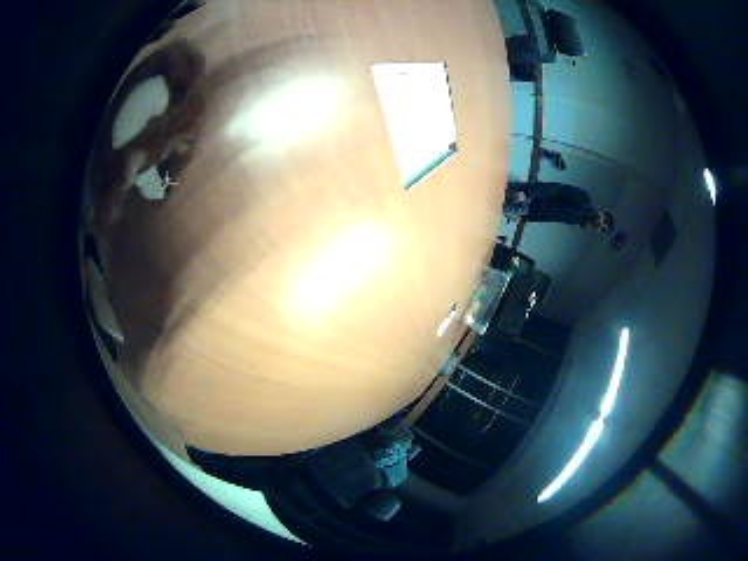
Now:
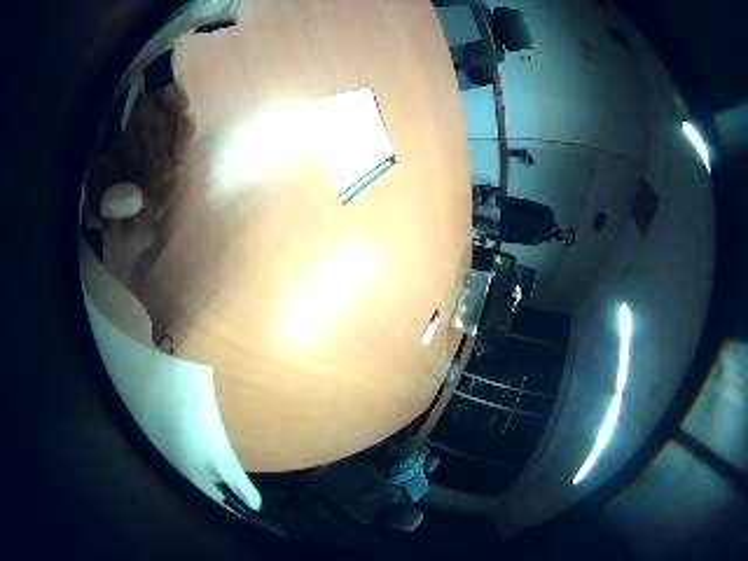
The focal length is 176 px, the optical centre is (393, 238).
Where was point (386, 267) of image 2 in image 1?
[428, 261]
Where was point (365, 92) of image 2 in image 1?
[438, 67]
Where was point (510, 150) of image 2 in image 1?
[544, 151]
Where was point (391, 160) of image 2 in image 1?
[453, 147]
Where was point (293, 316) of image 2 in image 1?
[335, 312]
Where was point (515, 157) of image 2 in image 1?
[548, 160]
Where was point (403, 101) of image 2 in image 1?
[468, 86]
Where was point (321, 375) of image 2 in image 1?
[348, 367]
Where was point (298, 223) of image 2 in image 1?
[358, 208]
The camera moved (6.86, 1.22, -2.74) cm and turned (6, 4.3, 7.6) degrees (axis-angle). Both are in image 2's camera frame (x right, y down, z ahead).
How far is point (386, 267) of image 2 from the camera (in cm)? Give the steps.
Match in image 1: (428, 261)
Lens distortion: small
Corrected for the turn = (428, 261) rotated by (-6, -4.3, -7.6) degrees = (419, 276)
Parallax in x = 419 - 386 = 33 px
Pixels from centre = 419 - 393 = 26 px
Depth = (focal length × move right - pixels from centre × move ahead) / parallax = (176 × 6.86 - 26 × (-2.74)) / 33 = (1207.36 - (-71.24)) / 33 = 1278.6 / 33 = 38.7 cm
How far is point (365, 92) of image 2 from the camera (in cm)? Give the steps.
Match in image 1: (438, 67)
Lens distortion: too large to triangulate
Depth by eye ≈ 24.5 cm
